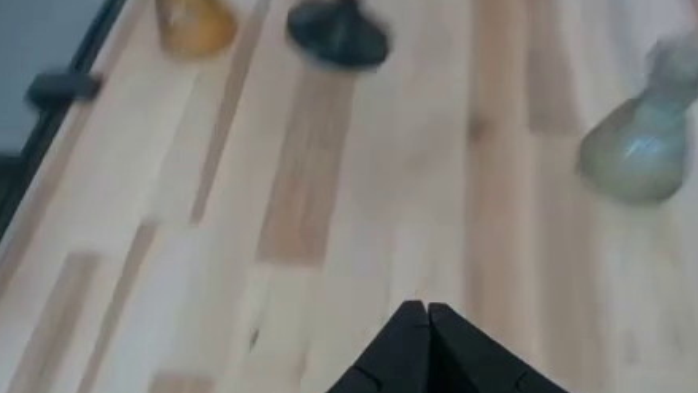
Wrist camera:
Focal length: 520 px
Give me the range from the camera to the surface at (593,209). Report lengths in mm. 323 mm
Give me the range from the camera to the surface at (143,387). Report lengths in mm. 297 mm
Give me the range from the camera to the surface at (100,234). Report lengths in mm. 361 mm
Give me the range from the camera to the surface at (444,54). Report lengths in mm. 416 mm
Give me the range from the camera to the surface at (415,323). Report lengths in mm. 90 mm
